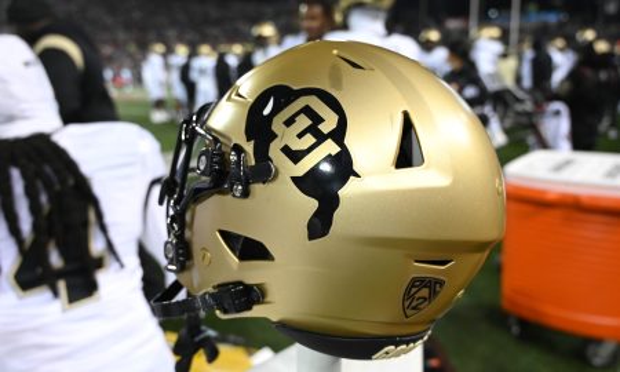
Q: I'd like to know the width of the gold football helmet at (335, 199). Reply in plain English.
A: The estimated width of the gold football helmet at (335, 199) is 27 cm.
Q: How much is the distance from the helmet chin strap at (207, 301) to the gold football helmet at (335, 199)? Reply in plain English.
A: A straight line from the helmet chin strap at (207, 301) to the gold football helmet at (335, 199) would be 18 cm long.
Q: camera to the helmet chin strap at (207, 301) distance pls
Reply in plain English.
A: The helmet chin strap at (207, 301) sits 91 cm from the camera.
